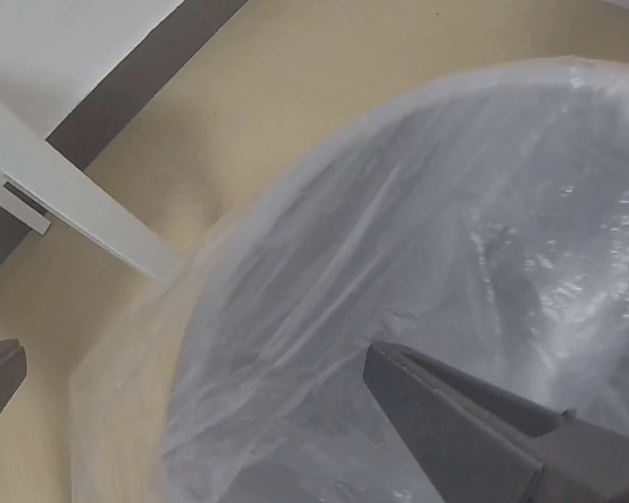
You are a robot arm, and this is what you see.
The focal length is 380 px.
The point at (x=277, y=41) has a depth from the camera of 21.8 inches.
The estimated distance from the point at (x=528, y=123) to the point at (x=160, y=340) is 14.5 inches.
The camera sees the point at (x=160, y=340) at a depth of 14.9 inches.
